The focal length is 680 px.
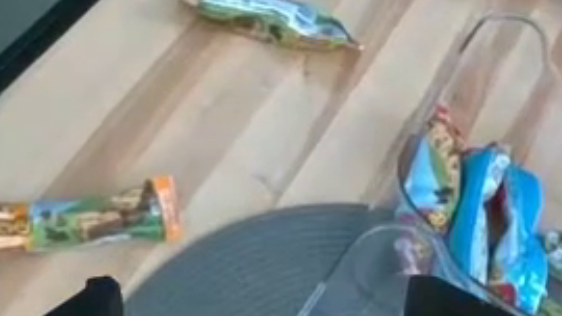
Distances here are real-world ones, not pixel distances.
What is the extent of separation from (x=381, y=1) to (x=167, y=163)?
0.232 meters

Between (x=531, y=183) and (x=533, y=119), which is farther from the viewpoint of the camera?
(x=533, y=119)

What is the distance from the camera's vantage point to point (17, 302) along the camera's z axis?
36.2 cm

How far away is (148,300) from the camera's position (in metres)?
0.382

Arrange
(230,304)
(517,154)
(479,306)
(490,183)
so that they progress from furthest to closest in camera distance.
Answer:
(517,154)
(490,183)
(230,304)
(479,306)

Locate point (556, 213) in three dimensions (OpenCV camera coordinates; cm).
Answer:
(19.1, 3.9, 49.0)

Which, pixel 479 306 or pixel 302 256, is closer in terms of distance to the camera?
pixel 479 306

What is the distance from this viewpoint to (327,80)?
0.498m

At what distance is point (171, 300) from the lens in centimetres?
38.5

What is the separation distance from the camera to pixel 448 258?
1.368 ft

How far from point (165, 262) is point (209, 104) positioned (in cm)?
11.9

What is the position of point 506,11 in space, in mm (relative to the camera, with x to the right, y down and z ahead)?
(183, -120, 582)

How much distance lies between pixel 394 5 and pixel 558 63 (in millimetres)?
140

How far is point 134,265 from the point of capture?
0.391m

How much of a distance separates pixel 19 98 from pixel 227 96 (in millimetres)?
138

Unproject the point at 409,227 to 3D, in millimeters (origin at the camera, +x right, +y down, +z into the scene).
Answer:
(79, 44, 430)

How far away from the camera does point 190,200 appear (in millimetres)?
422

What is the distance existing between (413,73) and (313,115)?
93mm

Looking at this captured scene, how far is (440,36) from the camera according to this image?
548 mm

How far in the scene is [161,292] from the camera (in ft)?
1.267

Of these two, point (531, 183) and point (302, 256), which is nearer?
point (302, 256)

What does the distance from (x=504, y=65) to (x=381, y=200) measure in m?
0.172

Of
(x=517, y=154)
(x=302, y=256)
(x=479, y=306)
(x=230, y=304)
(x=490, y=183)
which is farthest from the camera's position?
(x=517, y=154)
